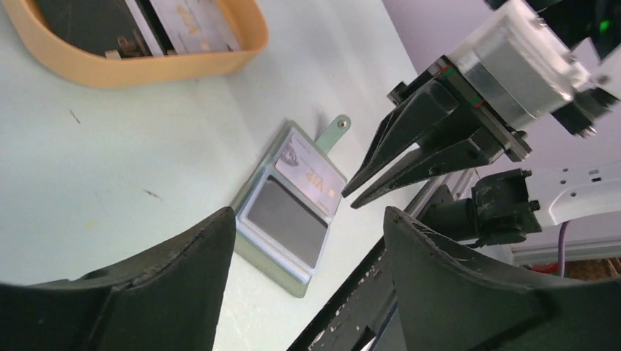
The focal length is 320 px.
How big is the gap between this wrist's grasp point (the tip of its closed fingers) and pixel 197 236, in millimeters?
58

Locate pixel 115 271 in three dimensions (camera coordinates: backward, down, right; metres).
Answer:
(-0.076, 0.023, -0.048)

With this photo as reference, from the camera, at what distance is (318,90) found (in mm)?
411

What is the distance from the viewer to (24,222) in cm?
17.9

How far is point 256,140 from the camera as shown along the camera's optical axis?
31.4 centimetres

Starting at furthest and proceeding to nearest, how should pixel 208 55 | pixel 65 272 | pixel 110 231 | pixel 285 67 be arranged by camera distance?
pixel 285 67
pixel 208 55
pixel 110 231
pixel 65 272

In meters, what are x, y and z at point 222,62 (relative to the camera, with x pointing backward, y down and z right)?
(-0.275, -0.100, -0.078)

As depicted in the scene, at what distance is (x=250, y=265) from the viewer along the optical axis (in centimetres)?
26.9

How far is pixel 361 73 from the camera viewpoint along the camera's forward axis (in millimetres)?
506

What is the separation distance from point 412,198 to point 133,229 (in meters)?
0.401

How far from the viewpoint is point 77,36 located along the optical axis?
0.212 meters

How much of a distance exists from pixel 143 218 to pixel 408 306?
7.50 inches

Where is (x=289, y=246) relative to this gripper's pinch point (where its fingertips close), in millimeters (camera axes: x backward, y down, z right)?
(-141, 46, -19)

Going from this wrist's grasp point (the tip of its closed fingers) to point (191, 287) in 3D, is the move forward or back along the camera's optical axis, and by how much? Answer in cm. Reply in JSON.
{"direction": "back", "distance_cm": 5.4}

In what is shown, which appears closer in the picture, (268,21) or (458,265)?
(458,265)

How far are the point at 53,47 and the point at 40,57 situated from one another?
0.022 m

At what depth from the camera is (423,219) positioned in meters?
0.484

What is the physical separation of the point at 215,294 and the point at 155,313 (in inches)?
1.81

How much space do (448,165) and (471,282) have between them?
15.4 centimetres

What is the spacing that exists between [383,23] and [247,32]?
1.340 ft

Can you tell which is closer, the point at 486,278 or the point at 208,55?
the point at 486,278

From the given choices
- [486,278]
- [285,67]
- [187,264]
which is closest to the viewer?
[486,278]

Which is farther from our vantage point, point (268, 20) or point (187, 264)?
point (268, 20)

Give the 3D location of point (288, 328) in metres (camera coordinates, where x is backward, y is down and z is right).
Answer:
(-0.276, 0.134, -0.021)

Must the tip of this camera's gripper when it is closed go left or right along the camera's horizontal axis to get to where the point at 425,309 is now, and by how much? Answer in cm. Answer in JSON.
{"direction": "right", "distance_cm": 3.6}

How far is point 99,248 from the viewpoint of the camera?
199 millimetres

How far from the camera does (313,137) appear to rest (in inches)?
14.83
